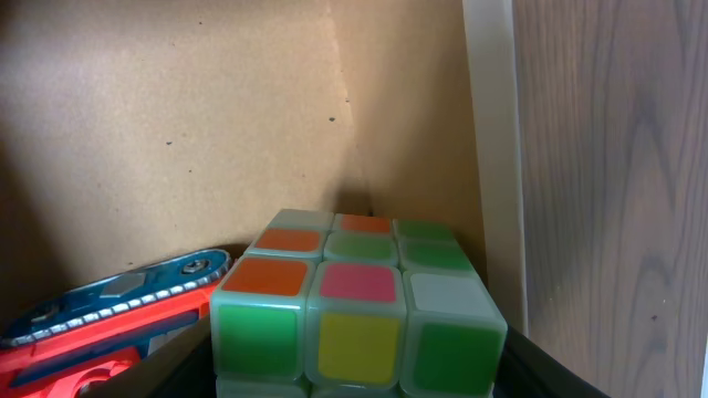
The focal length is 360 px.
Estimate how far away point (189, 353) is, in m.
0.064
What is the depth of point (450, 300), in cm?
6.8
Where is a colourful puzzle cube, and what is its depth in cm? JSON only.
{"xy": [355, 299], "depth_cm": 6.5}
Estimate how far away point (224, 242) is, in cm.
16.7
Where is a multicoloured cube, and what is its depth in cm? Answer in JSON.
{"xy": [259, 296], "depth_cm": 6.4}
